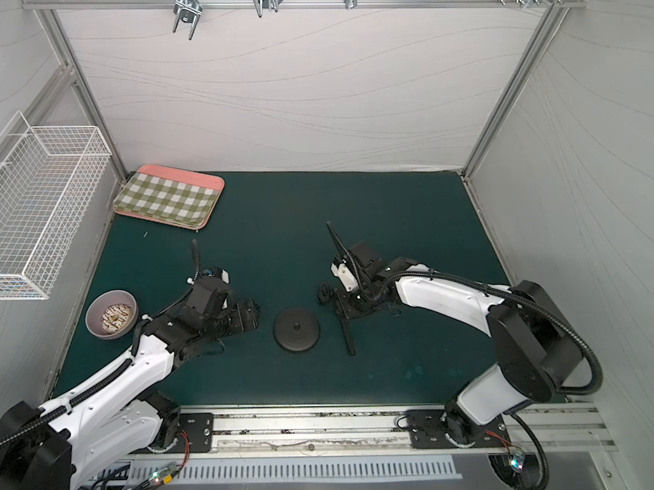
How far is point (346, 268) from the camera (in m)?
0.758
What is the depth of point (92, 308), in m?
0.873
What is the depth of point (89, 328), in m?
0.835
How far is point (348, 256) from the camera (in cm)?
73.6
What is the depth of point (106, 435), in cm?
54.0
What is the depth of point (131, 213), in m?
1.122
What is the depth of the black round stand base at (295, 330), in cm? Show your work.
Endpoints: (271, 330), (319, 330)
True size ≈ 11.6 cm
Size in pixels = 319 - 271 = 48 px
Focal length ≈ 360 px
Distance = focal length × true size / size in pixels = 360 × 11.6 / 48 = 87.0 cm
